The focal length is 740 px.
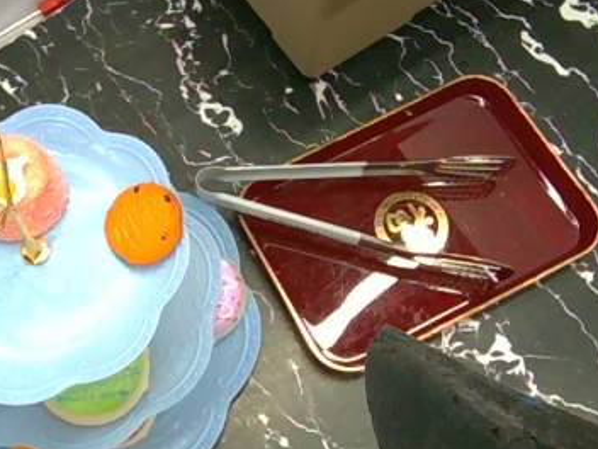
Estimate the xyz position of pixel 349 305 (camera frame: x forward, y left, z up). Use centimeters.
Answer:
(57.4, -3.5, -6.1)

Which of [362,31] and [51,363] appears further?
[362,31]

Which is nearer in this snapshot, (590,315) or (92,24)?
(590,315)

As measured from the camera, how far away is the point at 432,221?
0.602 meters

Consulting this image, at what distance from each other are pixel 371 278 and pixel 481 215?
3.98 inches

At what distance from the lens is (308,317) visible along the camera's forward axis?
1.861 ft

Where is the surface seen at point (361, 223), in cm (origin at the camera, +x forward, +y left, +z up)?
(59.7, -4.6, 0.0)

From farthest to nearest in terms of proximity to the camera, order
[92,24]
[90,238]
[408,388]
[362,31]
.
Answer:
[92,24], [362,31], [90,238], [408,388]

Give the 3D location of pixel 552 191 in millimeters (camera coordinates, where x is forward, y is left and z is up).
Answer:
(619, -193, 25)

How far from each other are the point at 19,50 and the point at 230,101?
197 millimetres

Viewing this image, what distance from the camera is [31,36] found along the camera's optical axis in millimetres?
636

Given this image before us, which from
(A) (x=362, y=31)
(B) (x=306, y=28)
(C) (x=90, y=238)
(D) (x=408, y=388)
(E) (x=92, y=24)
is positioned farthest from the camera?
(E) (x=92, y=24)

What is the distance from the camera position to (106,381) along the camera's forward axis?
40.0 cm

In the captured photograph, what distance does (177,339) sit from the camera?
0.442 meters

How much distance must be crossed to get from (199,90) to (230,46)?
50 mm

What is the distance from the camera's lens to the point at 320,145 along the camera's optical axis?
620 millimetres

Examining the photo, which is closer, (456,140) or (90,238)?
(90,238)

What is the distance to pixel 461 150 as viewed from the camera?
2.051 ft

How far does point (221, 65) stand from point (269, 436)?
1.024ft

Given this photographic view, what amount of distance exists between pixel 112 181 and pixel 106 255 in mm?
42

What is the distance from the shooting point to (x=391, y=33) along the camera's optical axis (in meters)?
0.648

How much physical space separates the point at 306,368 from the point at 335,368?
21 mm

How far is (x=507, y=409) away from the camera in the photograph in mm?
102
